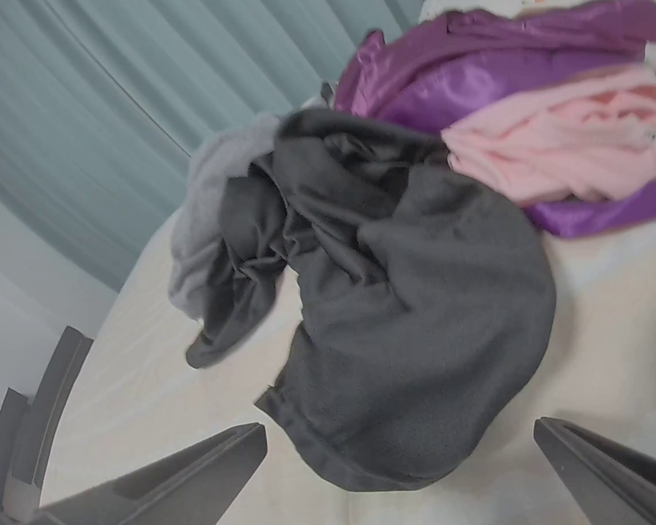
- Which of the two, the surface at (310, 134) or the surface at (611, 85), is further from the camera?
- the surface at (310, 134)
- what depth is the surface at (571, 153) at
(Unit: cm)
- ~10.9 centimetres
- Between the surface at (390, 194) and the surface at (225, 323), what's closest to the camera?
- the surface at (390, 194)
- please estimate depth for the surface at (555, 364)
(Unit: cm)
- ~8.9 centimetres
- Could you work out the distance between the surface at (571, 153) and the surface at (225, 323) in cm?
- ~27.5 centimetres
- What's the camera depth reading for the surface at (644, 272) in cm?
- ~8.0 centimetres
- distance from the surface at (310, 134) to the surface at (644, 272) in cm?
- ~20.4 centimetres
